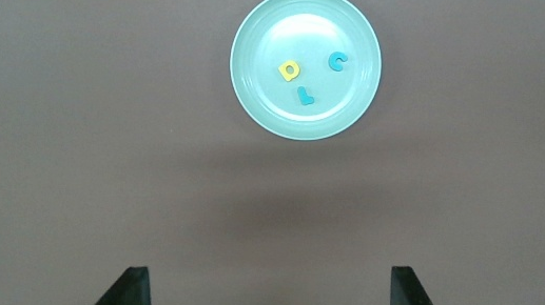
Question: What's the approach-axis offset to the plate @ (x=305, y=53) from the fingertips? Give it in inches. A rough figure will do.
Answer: roughly 16 inches

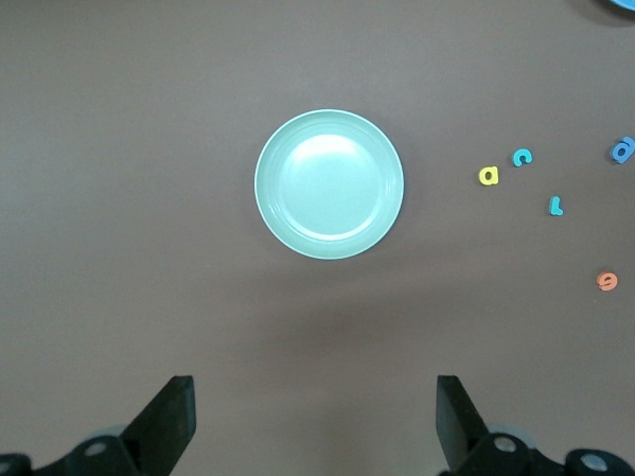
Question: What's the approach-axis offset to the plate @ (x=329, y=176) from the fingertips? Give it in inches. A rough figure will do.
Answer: roughly 16 inches

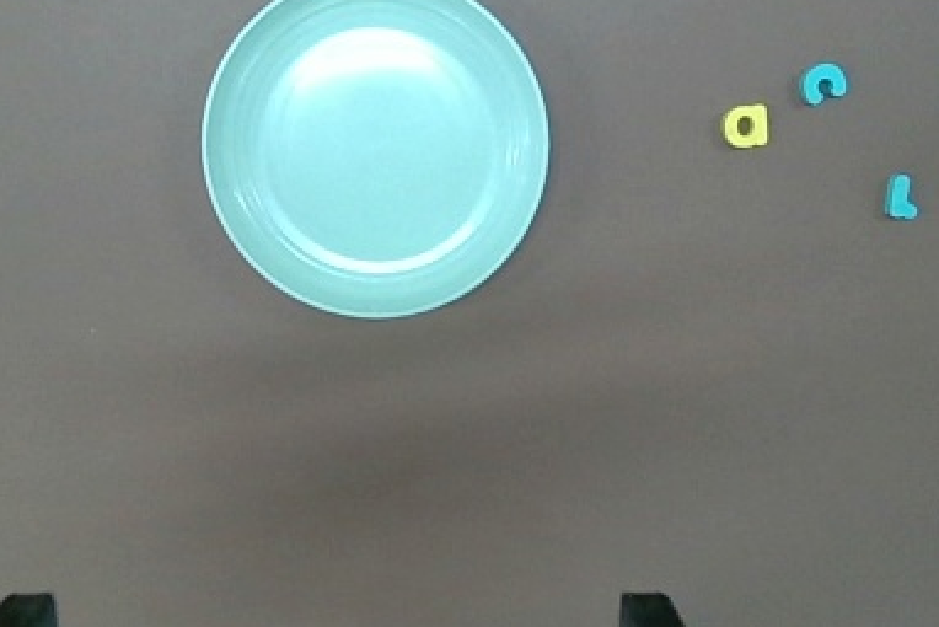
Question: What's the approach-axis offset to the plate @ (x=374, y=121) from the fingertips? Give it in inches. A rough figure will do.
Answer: roughly 16 inches

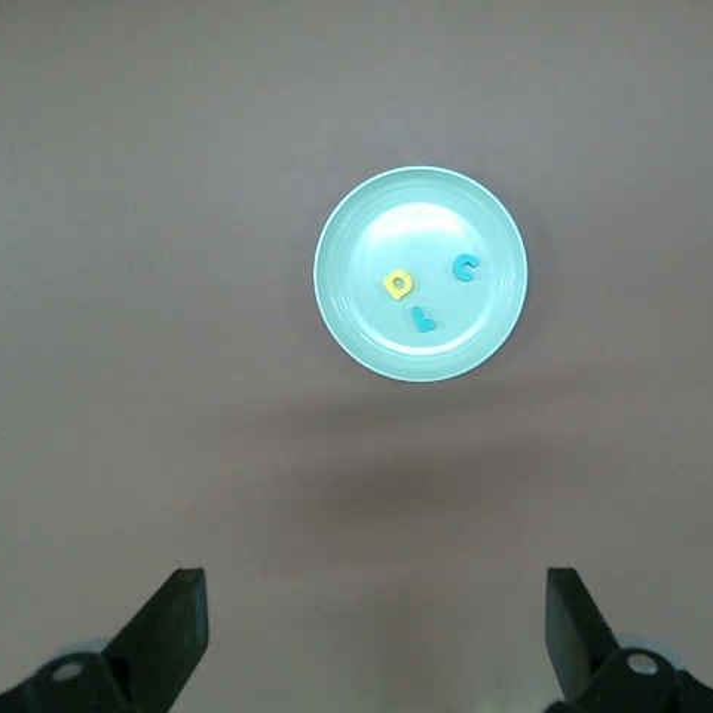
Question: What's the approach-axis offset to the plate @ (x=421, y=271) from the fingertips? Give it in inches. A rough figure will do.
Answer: roughly 16 inches

